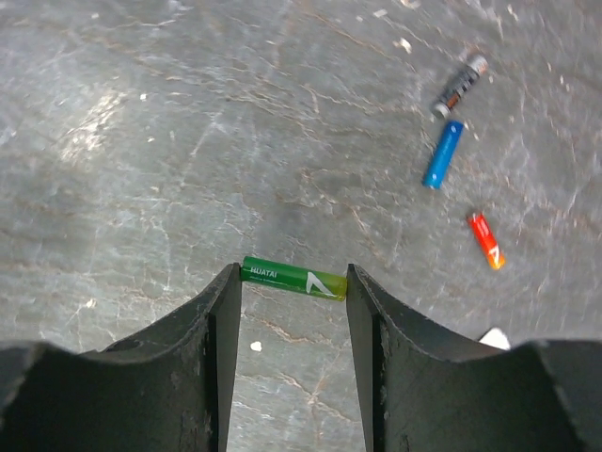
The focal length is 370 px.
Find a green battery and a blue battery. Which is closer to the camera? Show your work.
Green battery: pixel (264, 272), depth: about 14.3 cm
Blue battery: pixel (448, 143), depth: about 22.4 cm
Depths: 14.3 < 22.4
Answer: green battery
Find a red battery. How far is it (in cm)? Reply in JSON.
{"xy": [477, 221], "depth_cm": 24.0}
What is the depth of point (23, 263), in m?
0.191
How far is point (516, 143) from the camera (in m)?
0.246
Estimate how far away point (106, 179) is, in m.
0.193
